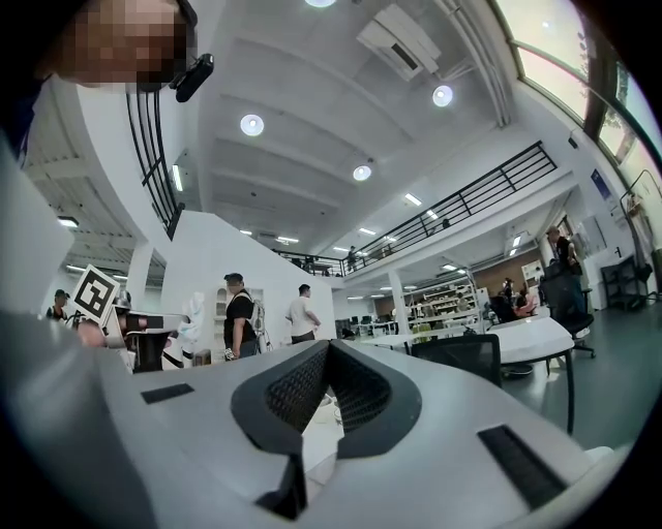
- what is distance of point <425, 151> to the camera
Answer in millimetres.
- 3972 mm
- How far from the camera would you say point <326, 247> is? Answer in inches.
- 355.1 in
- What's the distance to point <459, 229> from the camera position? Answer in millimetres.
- 3072 mm
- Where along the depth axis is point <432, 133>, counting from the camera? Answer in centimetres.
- 357.1 cm
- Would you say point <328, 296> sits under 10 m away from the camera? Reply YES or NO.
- YES
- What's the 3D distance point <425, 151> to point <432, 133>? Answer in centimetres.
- 64.6 cm
